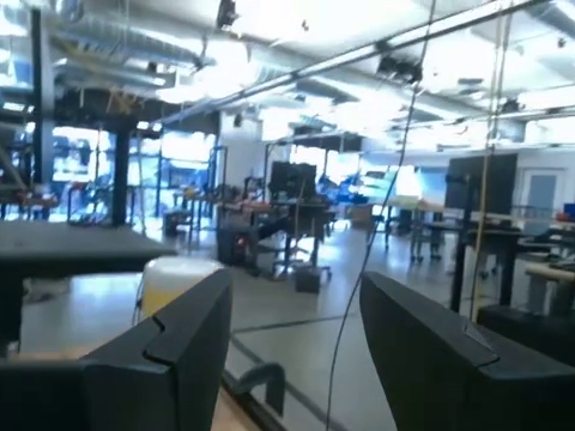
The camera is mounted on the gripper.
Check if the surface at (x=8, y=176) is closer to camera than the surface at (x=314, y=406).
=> No.
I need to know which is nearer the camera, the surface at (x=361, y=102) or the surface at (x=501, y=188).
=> The surface at (x=501, y=188).
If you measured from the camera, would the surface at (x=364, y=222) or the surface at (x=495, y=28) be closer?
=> The surface at (x=495, y=28).
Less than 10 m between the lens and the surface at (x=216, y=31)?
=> Yes.
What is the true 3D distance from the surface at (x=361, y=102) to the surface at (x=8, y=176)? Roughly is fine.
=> About 4.2 m.
